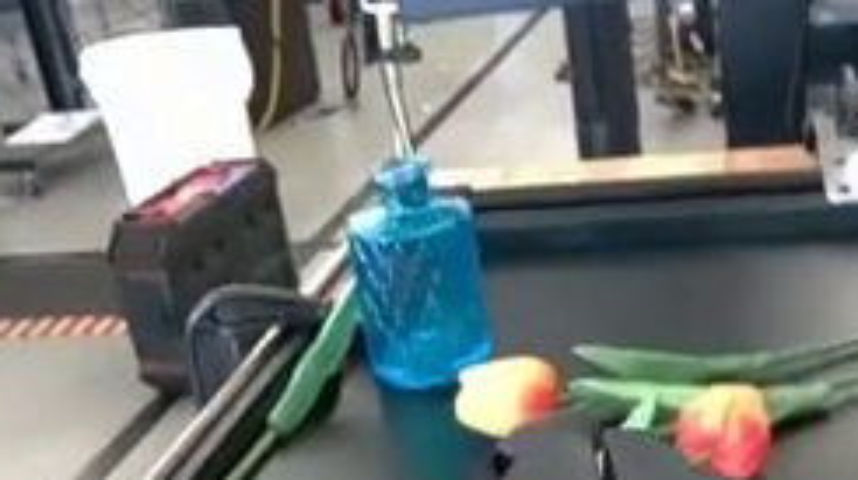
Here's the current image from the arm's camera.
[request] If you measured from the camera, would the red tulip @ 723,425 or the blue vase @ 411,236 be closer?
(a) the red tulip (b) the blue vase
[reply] (a)
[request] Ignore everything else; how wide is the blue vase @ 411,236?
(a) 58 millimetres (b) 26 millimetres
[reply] (a)
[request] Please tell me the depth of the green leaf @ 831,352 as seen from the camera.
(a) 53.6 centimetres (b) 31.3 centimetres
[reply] (a)
